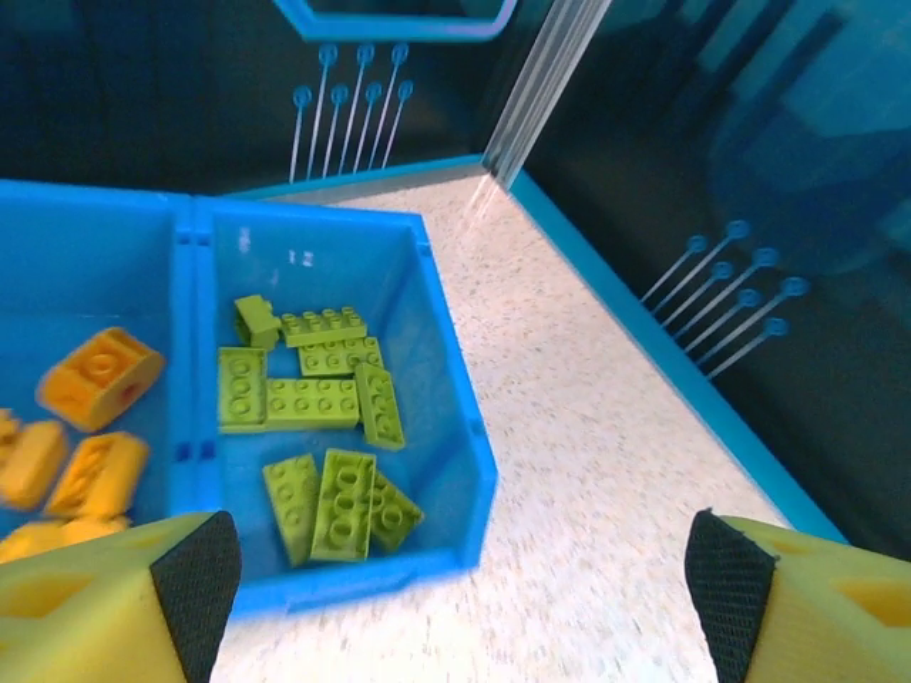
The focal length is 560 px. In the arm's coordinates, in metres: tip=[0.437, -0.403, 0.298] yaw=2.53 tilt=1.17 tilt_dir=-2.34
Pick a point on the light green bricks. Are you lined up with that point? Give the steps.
Light green bricks: at (320, 413)
Going straight down, the gripper lands: below the image
Error right in the image ≈ -0.008 m
Error up in the image ≈ 0.168 m
Image right, in the arm's axes = (cos(yaw), sin(yaw)) = (cos(2.53), sin(2.53)) = (-0.819, 0.574)
Image up, in the arm's axes = (-sin(yaw), cos(yaw)) = (-0.574, -0.819)
Move = error right * image right + error up * image up = -0.008 * (-0.819, 0.574) + 0.168 * (-0.574, -0.819) = (-0.090, -0.142) m
New position = tip + move = (0.437, -0.403) + (-0.090, -0.142) = (0.347, -0.545) m
Distance to move = sqrt((-0.090)^2 + (-0.142)^2) = 0.168 m
Lined up (within 0.02 m)? 0.168 >= 0.02, so no
